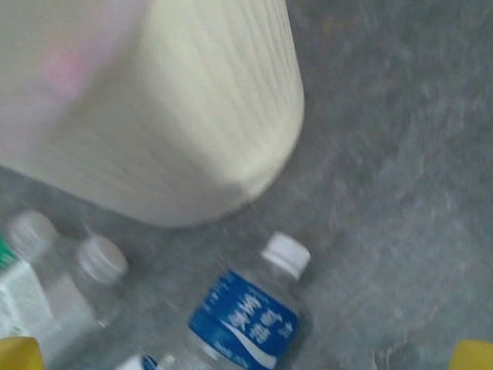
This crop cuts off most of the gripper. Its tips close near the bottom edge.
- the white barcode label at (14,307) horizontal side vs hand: Left
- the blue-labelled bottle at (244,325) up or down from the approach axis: Down
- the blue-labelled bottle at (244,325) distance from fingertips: 17 centimetres
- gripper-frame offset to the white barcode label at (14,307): Left: 19 centimetres, down: 15 centimetres, forward: 19 centimetres
